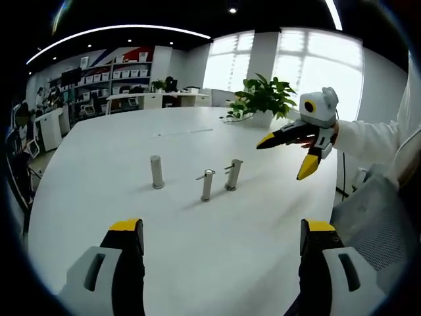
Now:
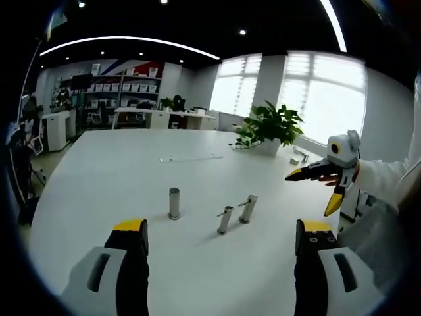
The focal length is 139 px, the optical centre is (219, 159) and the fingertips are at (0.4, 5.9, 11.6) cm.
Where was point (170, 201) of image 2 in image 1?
[152, 171]
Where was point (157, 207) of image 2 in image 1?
[143, 179]
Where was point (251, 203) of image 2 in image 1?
[235, 168]
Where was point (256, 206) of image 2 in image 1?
[241, 172]
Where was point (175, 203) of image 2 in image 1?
[157, 173]
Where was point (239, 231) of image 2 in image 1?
[225, 197]
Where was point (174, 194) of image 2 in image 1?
[155, 163]
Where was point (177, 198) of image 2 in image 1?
[159, 167]
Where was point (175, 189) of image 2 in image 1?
[155, 158]
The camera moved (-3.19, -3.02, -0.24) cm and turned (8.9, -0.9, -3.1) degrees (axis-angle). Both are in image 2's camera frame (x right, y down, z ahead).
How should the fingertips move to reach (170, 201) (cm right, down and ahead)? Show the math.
Same point in image 1: (152, 171)
Lens distortion: too large to triangulate
Depth ~ 24.3 cm
Right of the camera ~ -9.3 cm
Down from the camera ~ 8.0 cm
Offset = (right, down, depth) - fingertips = (-9.3, 8.0, 24.3) - (0.4, 5.9, 11.6) = (-9.7, 2.1, 12.7) cm
Is that point where the fingertips would close? no
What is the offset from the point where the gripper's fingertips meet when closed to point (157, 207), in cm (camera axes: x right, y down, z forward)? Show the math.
Same point in image 1: (143, 179)
Lens distortion: too large to triangulate
Depth ~ 27.2 cm
Right of the camera ~ -13.6 cm
Down from the camera ~ 10.5 cm
Offset = (right, down, depth) - fingertips = (-13.6, 10.5, 27.2) - (0.4, 5.9, 11.6) = (-14.0, 4.6, 15.6) cm
Is that point where the fingertips would close? no
